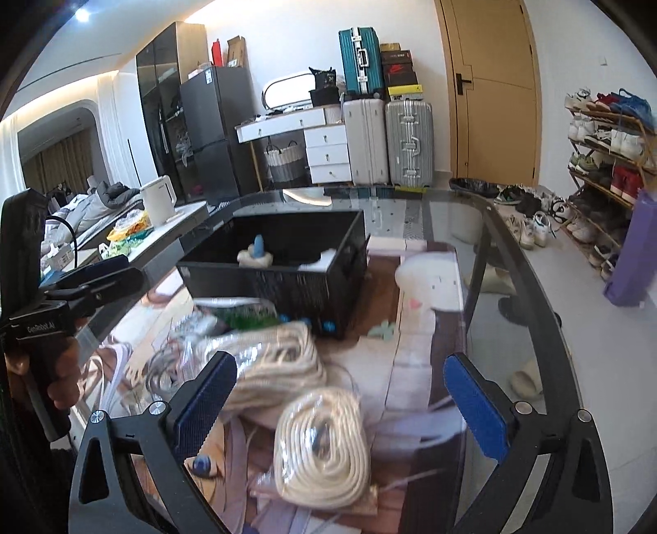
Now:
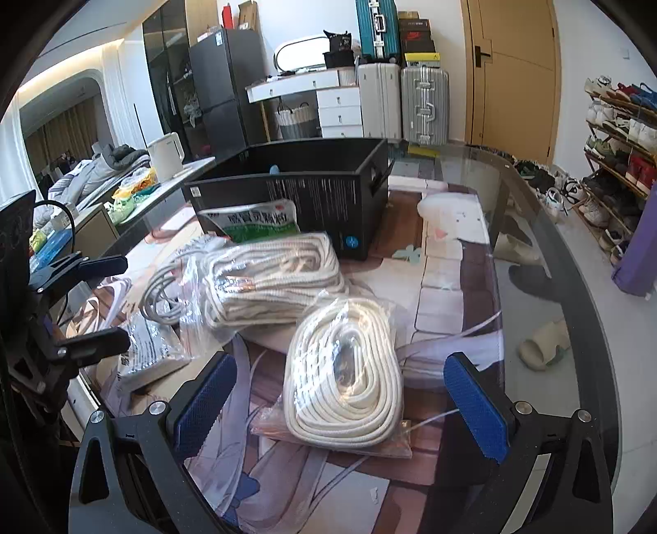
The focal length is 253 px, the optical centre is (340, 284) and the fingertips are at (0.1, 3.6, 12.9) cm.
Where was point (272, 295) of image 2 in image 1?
[259, 385]
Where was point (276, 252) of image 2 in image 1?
[261, 343]
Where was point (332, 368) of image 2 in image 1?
[311, 448]
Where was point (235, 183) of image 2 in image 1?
[221, 270]
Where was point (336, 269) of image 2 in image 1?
[314, 358]
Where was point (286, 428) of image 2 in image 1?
[277, 491]
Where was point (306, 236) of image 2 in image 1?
[287, 327]
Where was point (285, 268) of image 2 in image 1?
[269, 358]
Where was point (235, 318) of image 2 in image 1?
[231, 403]
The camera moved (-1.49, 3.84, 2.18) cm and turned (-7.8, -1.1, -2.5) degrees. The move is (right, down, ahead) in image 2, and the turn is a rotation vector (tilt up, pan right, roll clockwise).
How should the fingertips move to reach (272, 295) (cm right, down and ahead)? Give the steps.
In image 1: (259, 385)
Lens distortion: too large to triangulate
Depth ≈ 14.5 cm
Right of the camera ≈ -4.1 cm
Down from the camera ≈ 0.7 cm
From the fingertips = (right, down, depth) − fingertips = (-4.1, 0.7, 14.5) − (0.1, 3.6, 12.9) = (-4.2, -2.9, 1.6) cm
Is that point where the fingertips would close? no
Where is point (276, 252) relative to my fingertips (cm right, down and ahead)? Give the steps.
In image 1: (261, 343)
Lens distortion: too large to triangulate
Depth ≈ 16.2 cm
Right of the camera ≈ -4.3 cm
Down from the camera ≈ -2.1 cm
From the fingertips = (right, down, depth) − fingertips = (-4.3, -2.1, 16.2) − (0.1, 3.6, 12.9) = (-4.4, -5.7, 3.3) cm
Is that point where the fingertips would close? no
